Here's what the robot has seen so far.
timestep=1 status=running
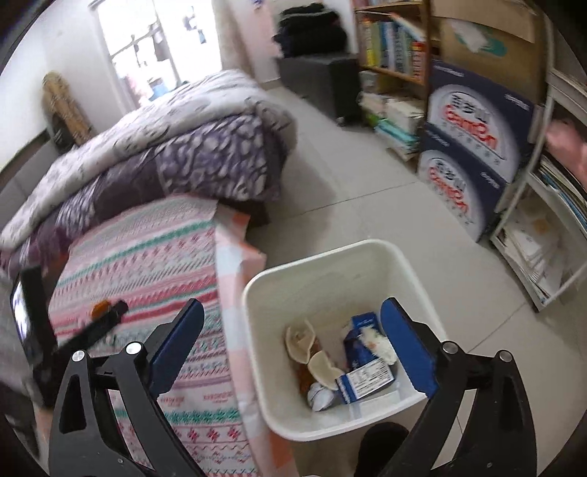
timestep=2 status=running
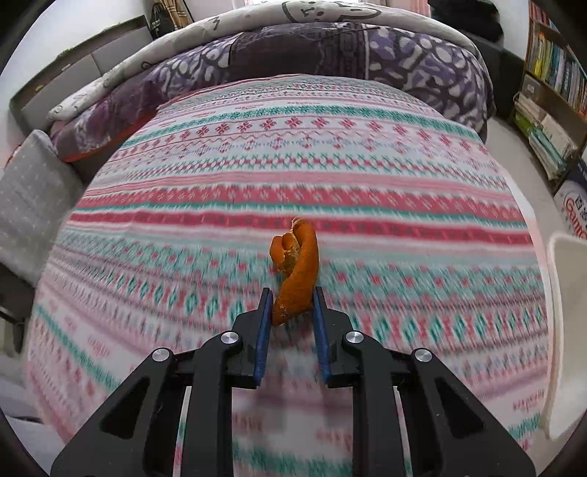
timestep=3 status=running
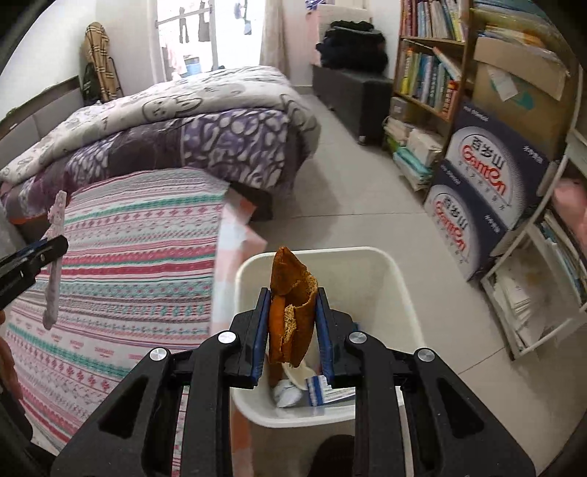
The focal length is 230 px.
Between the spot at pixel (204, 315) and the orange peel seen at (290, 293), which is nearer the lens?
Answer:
orange peel seen at (290, 293)
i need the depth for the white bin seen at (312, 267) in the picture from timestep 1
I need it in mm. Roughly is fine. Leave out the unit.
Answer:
311
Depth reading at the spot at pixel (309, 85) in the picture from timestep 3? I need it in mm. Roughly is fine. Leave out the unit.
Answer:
2044
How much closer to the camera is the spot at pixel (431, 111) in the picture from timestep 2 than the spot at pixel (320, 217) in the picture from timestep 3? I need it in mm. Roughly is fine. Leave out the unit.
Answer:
522
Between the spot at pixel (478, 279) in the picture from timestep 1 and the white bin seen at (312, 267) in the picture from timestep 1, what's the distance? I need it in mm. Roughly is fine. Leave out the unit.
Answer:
530
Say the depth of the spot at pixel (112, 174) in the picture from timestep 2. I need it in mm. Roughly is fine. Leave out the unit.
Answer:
259
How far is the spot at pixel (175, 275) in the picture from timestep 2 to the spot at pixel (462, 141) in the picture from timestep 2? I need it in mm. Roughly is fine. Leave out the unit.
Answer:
322
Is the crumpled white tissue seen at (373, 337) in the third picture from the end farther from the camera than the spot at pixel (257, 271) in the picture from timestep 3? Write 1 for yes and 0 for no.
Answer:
1
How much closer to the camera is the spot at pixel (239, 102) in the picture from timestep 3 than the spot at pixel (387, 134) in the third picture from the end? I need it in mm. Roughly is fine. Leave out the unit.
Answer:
285
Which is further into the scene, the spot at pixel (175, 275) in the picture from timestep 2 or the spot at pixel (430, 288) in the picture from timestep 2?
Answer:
spot at pixel (175, 275) in the picture from timestep 2
